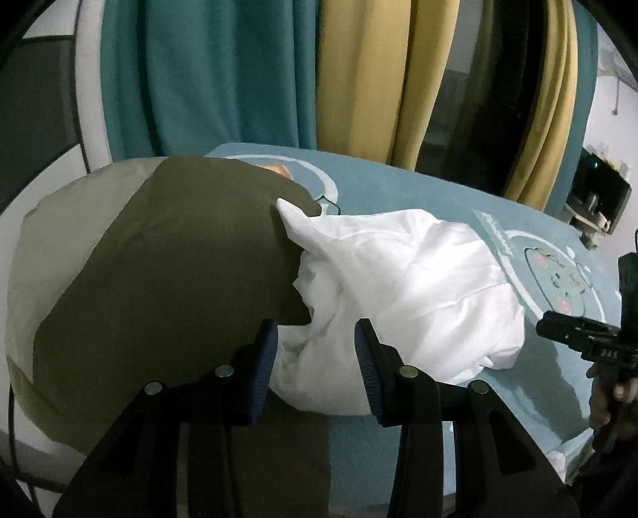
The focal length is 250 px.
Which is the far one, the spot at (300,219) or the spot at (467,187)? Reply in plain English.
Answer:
The spot at (467,187) is farther.
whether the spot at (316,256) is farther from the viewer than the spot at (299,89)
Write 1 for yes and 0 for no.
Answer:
0
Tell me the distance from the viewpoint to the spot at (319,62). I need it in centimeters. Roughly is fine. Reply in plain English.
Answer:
Its depth is about 42 centimetres.
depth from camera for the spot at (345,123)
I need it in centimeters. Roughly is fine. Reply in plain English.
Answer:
It's 50 centimetres away.
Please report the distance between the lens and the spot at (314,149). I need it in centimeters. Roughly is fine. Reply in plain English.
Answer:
Roughly 53 centimetres.
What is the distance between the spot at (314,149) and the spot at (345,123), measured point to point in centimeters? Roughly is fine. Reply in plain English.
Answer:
~10 centimetres
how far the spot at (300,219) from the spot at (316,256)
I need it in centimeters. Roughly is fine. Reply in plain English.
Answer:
It's about 3 centimetres.
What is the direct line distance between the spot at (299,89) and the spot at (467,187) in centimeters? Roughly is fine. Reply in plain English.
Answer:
44 centimetres or so.
